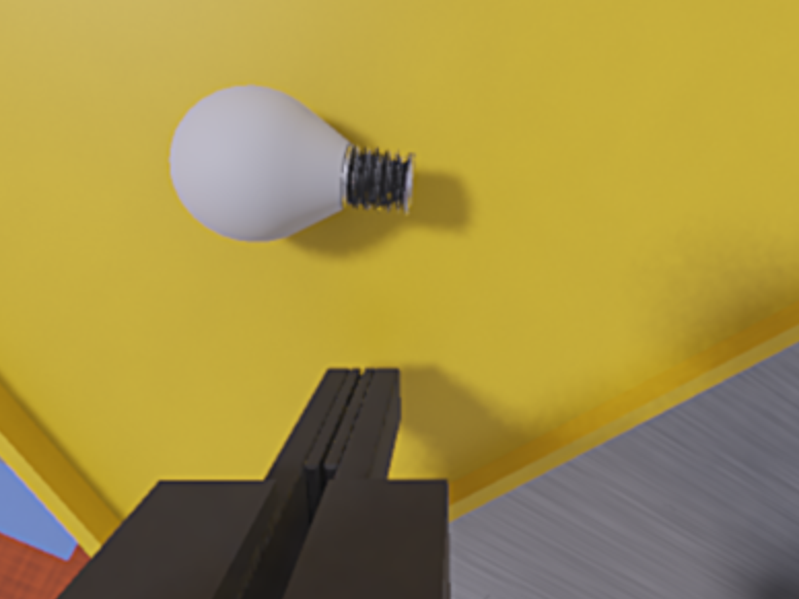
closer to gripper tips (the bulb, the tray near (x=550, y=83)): the bulb
